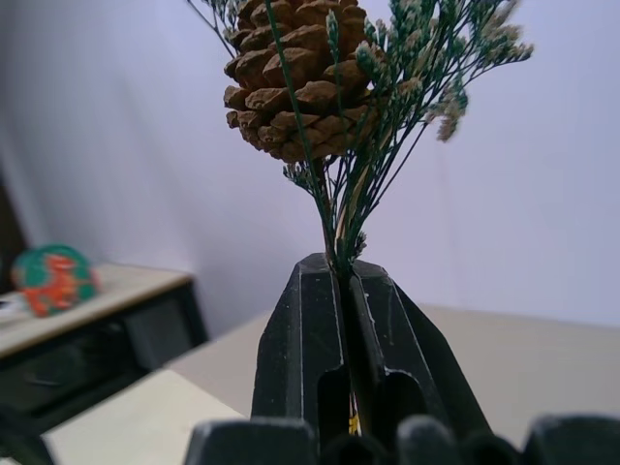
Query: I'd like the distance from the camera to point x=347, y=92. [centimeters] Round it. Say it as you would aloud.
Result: eight centimetres
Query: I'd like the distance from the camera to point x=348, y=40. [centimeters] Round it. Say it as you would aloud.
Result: nine centimetres
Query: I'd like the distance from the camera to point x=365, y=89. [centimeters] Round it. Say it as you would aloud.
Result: eight centimetres
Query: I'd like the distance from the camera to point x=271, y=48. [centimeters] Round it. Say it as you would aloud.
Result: nine centimetres
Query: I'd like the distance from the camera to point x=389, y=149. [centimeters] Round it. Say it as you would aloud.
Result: nine centimetres
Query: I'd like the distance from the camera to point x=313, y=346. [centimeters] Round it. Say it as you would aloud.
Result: six centimetres
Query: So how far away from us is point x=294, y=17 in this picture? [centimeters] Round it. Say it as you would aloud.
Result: nine centimetres
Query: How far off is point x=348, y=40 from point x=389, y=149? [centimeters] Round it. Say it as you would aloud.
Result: three centimetres
